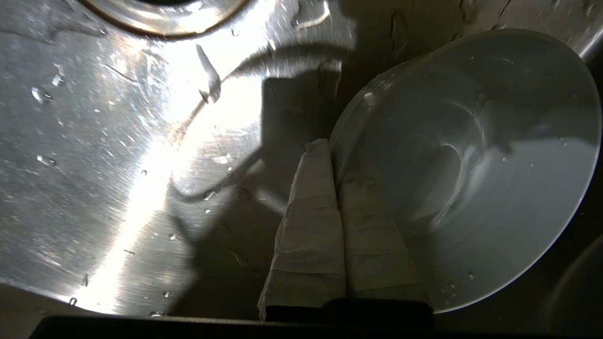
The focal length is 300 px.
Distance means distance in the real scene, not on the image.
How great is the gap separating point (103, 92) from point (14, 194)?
89 mm

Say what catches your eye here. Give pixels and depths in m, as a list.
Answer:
- pale bowl (471, 165): 0.180 m

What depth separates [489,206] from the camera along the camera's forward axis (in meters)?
0.180

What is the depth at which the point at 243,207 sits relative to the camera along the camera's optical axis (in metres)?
0.202

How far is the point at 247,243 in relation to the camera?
0.696 feet

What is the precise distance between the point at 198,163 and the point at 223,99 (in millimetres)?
43

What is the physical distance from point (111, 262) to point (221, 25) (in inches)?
6.81

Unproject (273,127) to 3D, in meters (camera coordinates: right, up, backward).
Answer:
(-0.018, 0.026, -0.186)

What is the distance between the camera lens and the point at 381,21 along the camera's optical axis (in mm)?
170

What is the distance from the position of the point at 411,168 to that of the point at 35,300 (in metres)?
0.270

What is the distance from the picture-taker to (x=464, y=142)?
175 millimetres

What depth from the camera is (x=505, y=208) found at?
0.576ft

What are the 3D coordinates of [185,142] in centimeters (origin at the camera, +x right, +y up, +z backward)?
(-7.2, 1.7, -18.4)

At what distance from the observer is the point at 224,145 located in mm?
187

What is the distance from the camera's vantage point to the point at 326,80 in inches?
7.08
